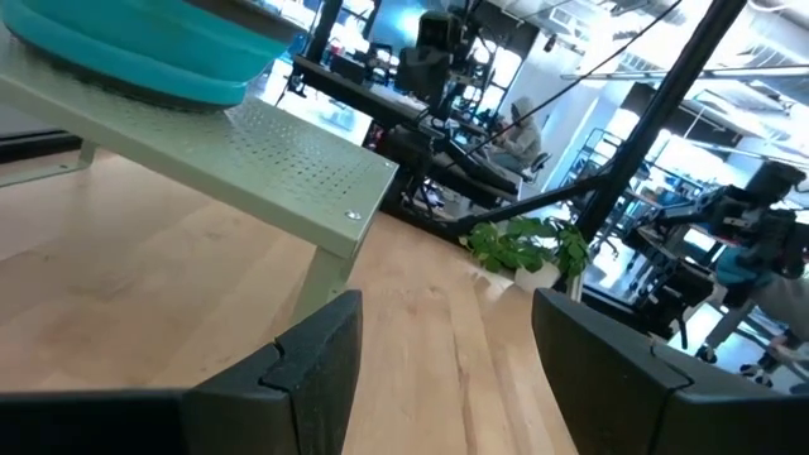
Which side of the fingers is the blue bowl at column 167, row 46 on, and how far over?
148 mm to the left.
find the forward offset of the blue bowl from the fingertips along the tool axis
157 mm.
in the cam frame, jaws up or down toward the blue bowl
Up.
